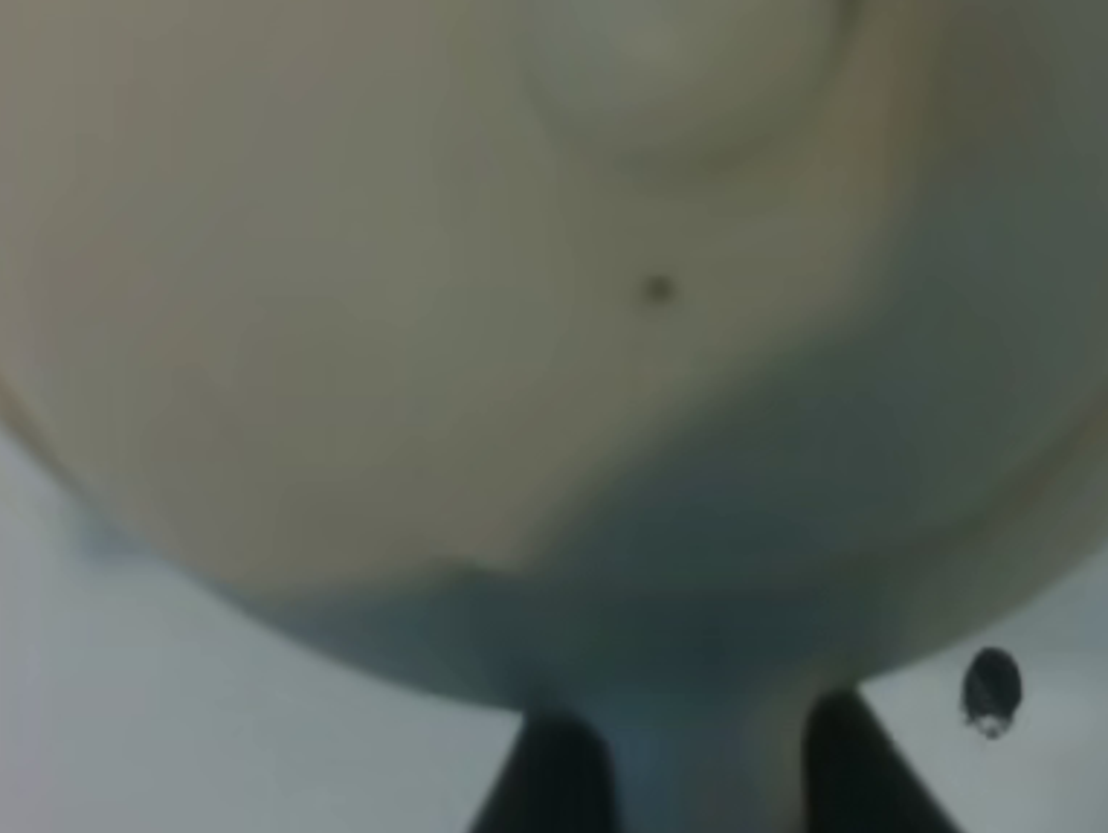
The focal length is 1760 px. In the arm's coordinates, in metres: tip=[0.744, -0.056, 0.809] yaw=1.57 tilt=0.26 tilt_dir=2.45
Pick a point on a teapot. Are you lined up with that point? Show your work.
Teapot: pixel (558, 207)
Going straight down, the gripper lands at: (559, 566)
Gap right in the picture ~ 0.000 m
Gap up in the picture ~ 0.033 m
Picture right, in the arm's axes = (cos(yaw), sin(yaw)) = (cos(1.57), sin(1.57)) = (0.001, 1.000)
Picture up, in the arm's axes = (-sin(yaw), cos(yaw)) = (-1.000, 0.001)
Move = gap right * picture right + gap up * picture up = 0.000 * (0.001, 1.000) + 0.033 * (-1.000, 0.001) = (-0.033, 0.000) m
Goal = tip + move = (0.744, -0.056) + (-0.033, 0.000) = (0.711, -0.056) m
Length of the move = sqrt((-0.033)**2 + 0.000**2) = 0.033 m
Lined up (within 0.02 m)? 0.033 >= 0.02, so no
